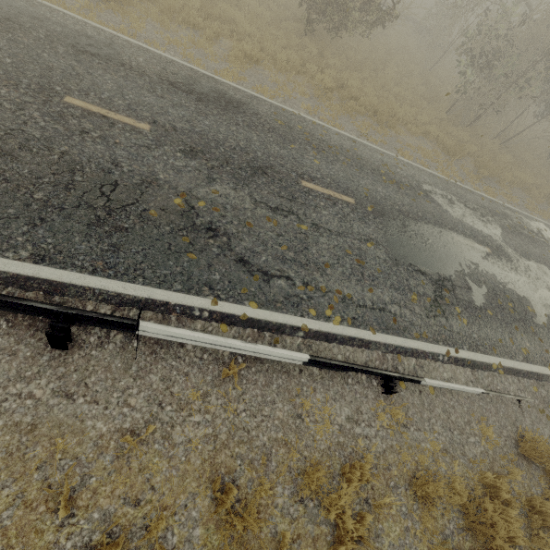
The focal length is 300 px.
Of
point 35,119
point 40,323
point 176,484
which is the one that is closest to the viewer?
point 176,484

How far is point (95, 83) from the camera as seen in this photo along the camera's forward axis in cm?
614

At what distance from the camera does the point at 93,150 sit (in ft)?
17.1

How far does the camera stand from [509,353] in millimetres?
6927

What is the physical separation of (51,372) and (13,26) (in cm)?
738

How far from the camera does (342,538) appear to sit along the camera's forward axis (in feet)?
12.0

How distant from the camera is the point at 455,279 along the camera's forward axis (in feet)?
24.7

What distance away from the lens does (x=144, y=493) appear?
329cm

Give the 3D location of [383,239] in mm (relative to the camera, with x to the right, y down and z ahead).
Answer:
(2633, -857, 7195)

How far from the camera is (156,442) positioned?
3575 mm

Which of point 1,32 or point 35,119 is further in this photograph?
point 1,32

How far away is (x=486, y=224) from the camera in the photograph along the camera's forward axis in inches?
398

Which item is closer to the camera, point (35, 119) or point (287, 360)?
point (287, 360)

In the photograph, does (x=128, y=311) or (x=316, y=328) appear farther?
(x=316, y=328)

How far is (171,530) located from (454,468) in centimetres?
450

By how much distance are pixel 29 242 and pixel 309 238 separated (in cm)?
463

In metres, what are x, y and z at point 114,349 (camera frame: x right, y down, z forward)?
(-2.13, 0.99, 3.92)

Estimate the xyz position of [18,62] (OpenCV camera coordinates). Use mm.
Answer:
(-4863, -4039, 5604)

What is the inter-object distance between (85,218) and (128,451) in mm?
3318

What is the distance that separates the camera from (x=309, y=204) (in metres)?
6.78

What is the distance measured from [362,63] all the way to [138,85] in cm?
1205

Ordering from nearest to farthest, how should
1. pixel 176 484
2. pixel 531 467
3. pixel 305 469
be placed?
pixel 176 484, pixel 305 469, pixel 531 467

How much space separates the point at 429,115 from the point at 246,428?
642 inches
